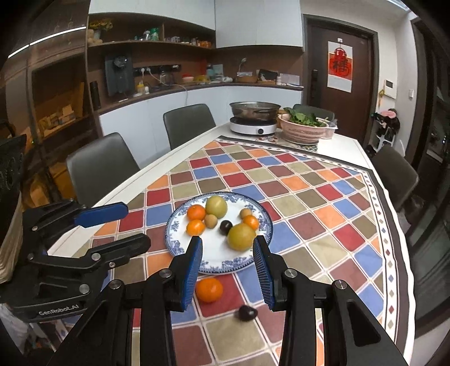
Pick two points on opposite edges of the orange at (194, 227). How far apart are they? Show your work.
Physical size: about 3.6 cm
Opposite edges: (188, 234), (201, 221)
Size in pixels = sqrt((201 - 188)^2 + (234 - 221)^2) = 18 px
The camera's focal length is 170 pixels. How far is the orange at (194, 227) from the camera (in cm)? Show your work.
Depth = focal length * physical size / size in pixels = 170 * 3.6 / 18 = 34.0 cm
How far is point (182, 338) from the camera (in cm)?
17.9
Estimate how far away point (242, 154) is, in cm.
64.0
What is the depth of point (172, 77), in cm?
138.3
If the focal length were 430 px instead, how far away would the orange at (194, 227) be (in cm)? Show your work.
Depth = focal length * physical size / size in pixels = 430 * 3.6 / 18 = 86.0 cm
